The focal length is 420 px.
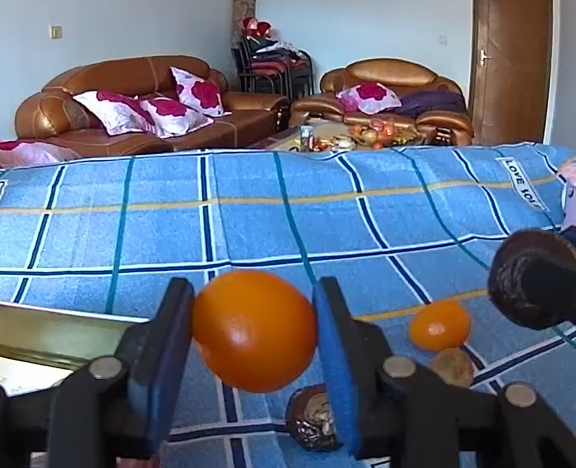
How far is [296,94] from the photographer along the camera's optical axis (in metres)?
3.918

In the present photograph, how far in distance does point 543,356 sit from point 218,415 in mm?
212

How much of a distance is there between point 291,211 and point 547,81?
4.363m

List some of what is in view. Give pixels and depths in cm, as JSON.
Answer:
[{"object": "orange", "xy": [255, 329], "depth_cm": 10.8}]

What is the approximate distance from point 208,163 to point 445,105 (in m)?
3.341

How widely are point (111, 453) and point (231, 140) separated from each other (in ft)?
8.940

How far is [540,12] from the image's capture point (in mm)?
3186

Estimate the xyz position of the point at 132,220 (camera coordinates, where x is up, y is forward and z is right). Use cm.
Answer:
(1.0, 35.9, -14.2)

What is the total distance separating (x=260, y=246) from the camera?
13.85 inches

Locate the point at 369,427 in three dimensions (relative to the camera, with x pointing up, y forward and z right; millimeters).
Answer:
(-37, 72, 16)

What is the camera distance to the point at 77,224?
344 millimetres

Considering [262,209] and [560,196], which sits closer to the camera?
[262,209]

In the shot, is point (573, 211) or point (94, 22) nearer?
point (573, 211)

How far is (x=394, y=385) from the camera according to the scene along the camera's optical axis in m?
0.078

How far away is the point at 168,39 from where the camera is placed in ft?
10.613

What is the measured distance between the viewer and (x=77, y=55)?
240.0 centimetres

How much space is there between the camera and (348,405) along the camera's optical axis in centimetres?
7.8

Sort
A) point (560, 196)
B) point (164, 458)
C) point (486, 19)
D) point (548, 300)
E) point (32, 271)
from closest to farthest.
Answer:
point (548, 300) → point (164, 458) → point (32, 271) → point (560, 196) → point (486, 19)
